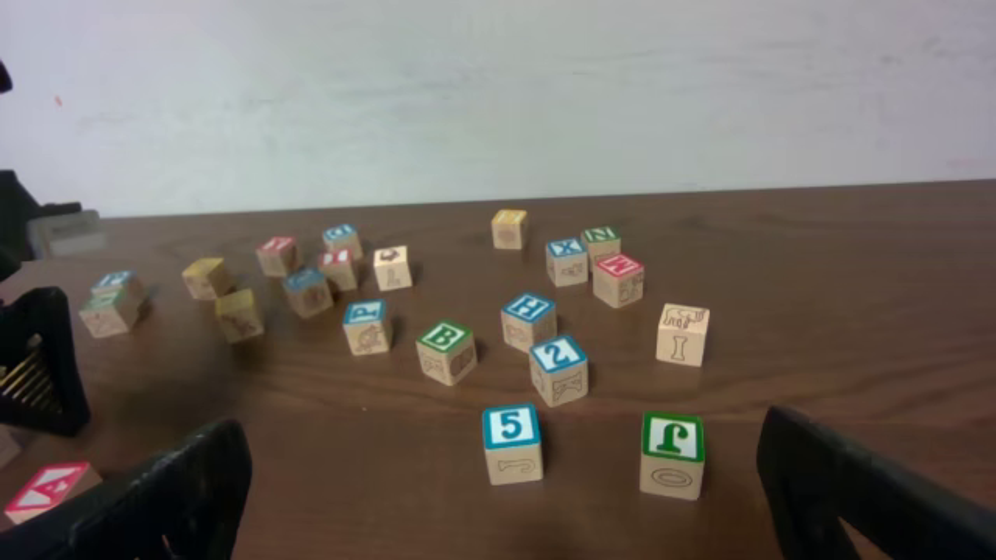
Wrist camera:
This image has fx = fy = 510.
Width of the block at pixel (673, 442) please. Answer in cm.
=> 2.9
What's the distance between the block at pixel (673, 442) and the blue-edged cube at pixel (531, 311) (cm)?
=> 13.8
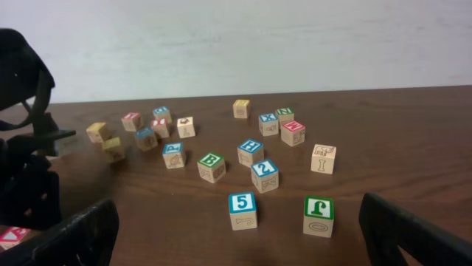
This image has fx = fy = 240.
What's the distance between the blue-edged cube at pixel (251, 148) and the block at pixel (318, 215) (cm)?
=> 14.3
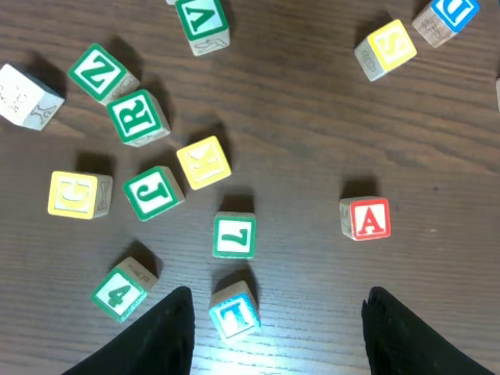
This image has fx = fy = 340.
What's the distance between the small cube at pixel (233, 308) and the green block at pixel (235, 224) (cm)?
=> 6.1
